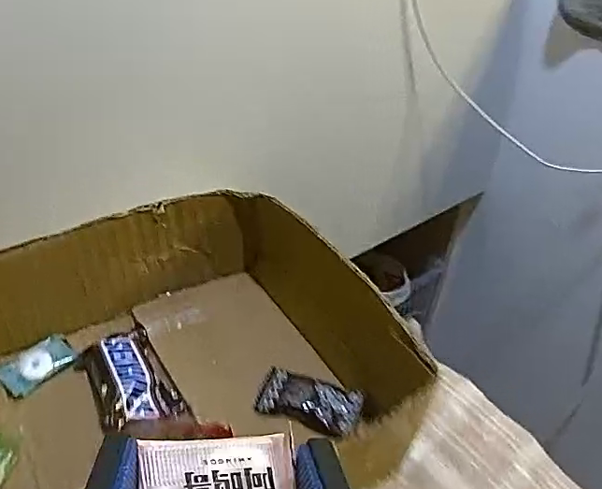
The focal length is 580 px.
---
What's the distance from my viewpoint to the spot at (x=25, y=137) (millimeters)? Relative to the camera, the spot at (x=25, y=137) sits at a depth of 297 mm.
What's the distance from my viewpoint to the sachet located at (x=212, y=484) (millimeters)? The sachet located at (x=212, y=484) lies at roughly 121 mm from the camera.
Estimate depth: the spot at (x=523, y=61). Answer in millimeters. The range from the camera to the spot at (x=523, y=61) is 610 mm.
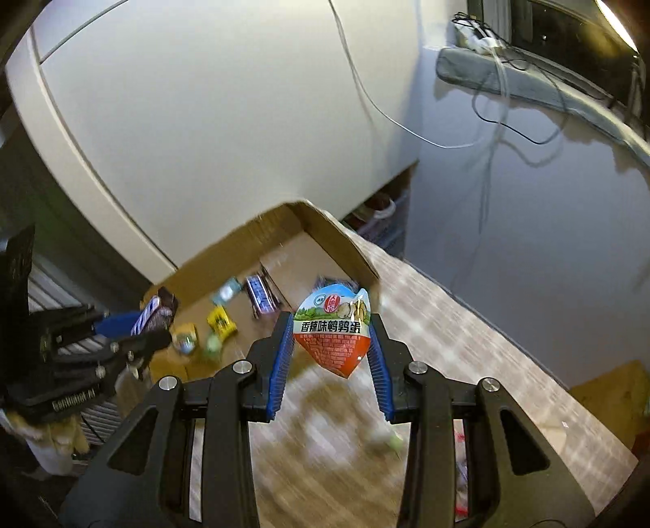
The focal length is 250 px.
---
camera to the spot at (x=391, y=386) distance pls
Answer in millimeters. Measured from the camera, the spot at (x=391, y=386) is 72 mm away.
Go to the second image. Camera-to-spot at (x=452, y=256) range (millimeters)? Looking through the camera, the spot at (x=452, y=256) is about 762 mm away.
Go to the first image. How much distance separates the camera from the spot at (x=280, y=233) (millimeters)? Looking through the camera, the spot at (x=280, y=233) is about 317 mm away.
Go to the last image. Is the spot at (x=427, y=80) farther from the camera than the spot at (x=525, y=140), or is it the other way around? From the camera's viewpoint, the farther of the spot at (x=427, y=80) and the spot at (x=525, y=140) is the spot at (x=427, y=80).
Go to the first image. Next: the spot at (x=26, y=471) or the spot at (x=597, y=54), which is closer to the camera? Of the spot at (x=26, y=471) and the spot at (x=597, y=54), the shallower in depth is the spot at (x=26, y=471).
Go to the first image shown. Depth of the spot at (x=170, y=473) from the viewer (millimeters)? The distance from the camera to the spot at (x=170, y=473) is 119 mm.
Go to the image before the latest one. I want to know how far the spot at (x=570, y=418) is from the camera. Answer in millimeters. The spot at (x=570, y=418) appears at a camera distance of 701 mm.
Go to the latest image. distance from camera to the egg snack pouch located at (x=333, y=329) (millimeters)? The depth at the egg snack pouch located at (x=333, y=329) is 103 mm.
